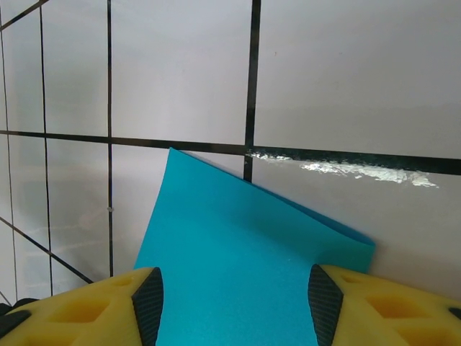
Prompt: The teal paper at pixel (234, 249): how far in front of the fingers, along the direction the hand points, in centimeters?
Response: Around 2.0 centimeters to go.

